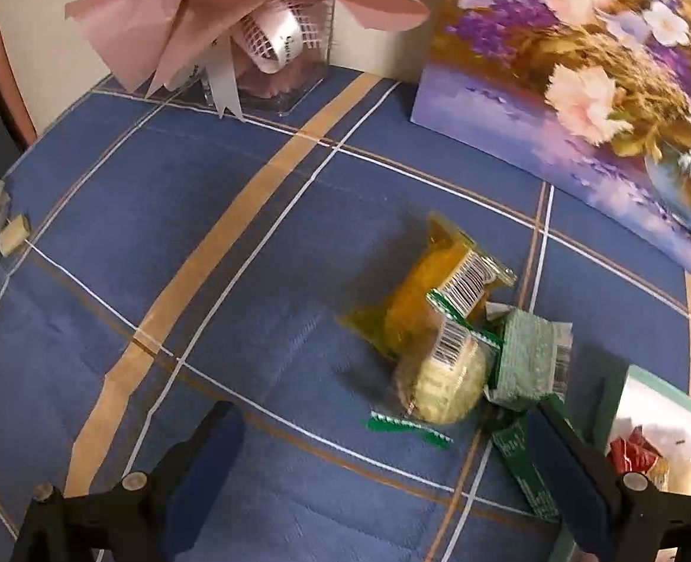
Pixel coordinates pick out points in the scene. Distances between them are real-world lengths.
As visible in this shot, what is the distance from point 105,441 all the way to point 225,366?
10.4 cm

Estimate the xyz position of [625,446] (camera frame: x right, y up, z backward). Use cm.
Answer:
(16.0, -9.4, -14.7)

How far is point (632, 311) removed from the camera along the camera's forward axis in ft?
0.805

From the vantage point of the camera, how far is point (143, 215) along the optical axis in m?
0.277

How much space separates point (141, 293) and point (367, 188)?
198mm

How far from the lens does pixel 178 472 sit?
0.070 m

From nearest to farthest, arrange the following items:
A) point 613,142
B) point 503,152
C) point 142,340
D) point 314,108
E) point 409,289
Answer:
point 409,289, point 142,340, point 613,142, point 503,152, point 314,108

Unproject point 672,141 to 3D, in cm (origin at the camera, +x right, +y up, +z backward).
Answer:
(29.2, 13.7, -21.0)

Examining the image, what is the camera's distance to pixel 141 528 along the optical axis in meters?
0.051

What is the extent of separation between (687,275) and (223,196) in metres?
0.484

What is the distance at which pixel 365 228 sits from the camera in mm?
274

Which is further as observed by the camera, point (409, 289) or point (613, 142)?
point (613, 142)

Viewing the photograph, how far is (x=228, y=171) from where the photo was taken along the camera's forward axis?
0.302 metres

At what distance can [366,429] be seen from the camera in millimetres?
201

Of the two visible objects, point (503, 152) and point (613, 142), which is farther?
point (503, 152)

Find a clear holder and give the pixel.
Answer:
(289, 82)

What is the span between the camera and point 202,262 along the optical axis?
25.5cm

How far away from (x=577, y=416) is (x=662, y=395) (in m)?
0.082
